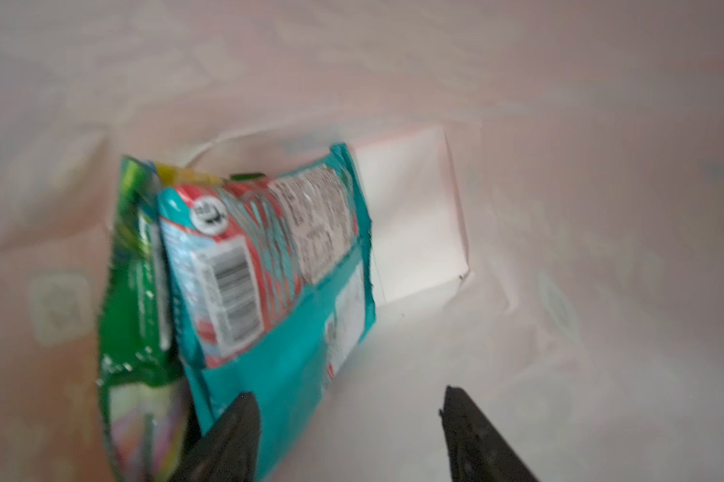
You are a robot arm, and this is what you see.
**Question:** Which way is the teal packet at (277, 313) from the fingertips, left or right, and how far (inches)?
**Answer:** left by 1.2 inches

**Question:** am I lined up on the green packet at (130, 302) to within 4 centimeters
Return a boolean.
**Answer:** false

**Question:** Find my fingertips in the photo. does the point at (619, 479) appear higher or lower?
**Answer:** lower

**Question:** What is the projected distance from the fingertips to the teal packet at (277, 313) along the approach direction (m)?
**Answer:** 0.041 meters

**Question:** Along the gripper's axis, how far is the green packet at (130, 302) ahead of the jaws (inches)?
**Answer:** 0.6 inches

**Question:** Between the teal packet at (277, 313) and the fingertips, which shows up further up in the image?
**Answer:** the teal packet at (277, 313)

